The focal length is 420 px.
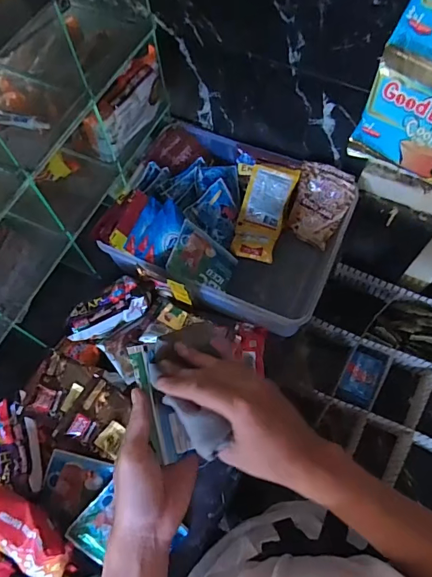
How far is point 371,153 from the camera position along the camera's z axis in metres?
0.34

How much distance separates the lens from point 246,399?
35.9 centimetres

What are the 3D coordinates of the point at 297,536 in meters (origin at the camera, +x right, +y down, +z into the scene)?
(0.086, 0.261, 0.437)

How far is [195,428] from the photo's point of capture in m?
0.37

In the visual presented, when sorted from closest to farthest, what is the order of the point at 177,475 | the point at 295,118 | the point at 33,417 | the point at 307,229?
the point at 177,475
the point at 33,417
the point at 295,118
the point at 307,229

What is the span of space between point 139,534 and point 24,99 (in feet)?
1.72

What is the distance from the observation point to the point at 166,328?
21.63 inches

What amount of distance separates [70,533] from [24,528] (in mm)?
56

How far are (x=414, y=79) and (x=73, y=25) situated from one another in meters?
0.53

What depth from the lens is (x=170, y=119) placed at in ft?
2.16

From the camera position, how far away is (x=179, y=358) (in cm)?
42.6

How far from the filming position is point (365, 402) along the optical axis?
679 mm

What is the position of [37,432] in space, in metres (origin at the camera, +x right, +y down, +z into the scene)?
(-0.213, 0.172, 0.497)

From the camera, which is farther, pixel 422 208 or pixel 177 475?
pixel 422 208

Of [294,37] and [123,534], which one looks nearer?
[123,534]

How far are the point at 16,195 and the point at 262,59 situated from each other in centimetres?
35.9

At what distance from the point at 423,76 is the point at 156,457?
1.211 ft

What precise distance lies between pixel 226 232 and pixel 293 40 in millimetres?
277

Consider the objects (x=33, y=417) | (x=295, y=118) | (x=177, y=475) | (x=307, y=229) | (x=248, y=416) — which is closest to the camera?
(x=248, y=416)

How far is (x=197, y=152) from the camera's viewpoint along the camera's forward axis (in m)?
0.68

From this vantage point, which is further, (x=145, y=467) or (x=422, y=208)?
(x=422, y=208)

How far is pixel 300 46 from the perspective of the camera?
0.51 m

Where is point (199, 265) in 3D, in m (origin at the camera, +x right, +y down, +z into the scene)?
(-0.024, -0.033, 0.605)
